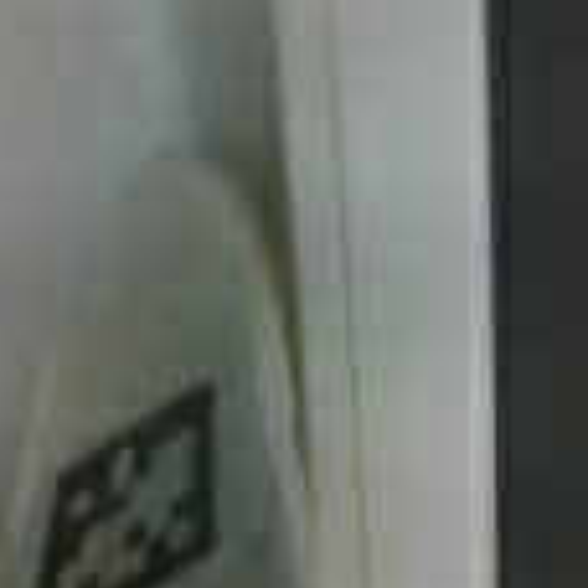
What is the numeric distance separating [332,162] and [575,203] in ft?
0.188

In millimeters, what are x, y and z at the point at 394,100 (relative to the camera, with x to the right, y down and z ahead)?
(14, -15, 115)

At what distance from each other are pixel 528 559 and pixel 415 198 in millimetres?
68

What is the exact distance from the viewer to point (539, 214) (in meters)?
0.151

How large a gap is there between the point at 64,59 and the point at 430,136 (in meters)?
0.061

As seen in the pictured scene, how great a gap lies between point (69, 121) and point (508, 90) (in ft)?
0.250

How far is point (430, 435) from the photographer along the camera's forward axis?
0.419ft

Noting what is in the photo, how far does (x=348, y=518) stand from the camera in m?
0.129

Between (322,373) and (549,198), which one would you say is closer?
(322,373)

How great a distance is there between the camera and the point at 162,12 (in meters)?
0.135

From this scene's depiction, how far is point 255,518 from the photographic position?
3.04 inches

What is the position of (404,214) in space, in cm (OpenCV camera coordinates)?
(1.6, -0.7, 11.9)

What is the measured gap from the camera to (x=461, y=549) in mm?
133

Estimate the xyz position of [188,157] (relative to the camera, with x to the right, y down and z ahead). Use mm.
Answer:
(-18, -13, 140)

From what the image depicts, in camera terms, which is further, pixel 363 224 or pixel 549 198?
pixel 549 198

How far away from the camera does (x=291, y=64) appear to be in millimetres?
113

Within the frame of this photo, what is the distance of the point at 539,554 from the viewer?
16.8 cm

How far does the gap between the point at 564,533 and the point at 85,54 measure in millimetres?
106

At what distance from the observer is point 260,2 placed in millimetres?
136

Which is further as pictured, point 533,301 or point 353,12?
point 533,301
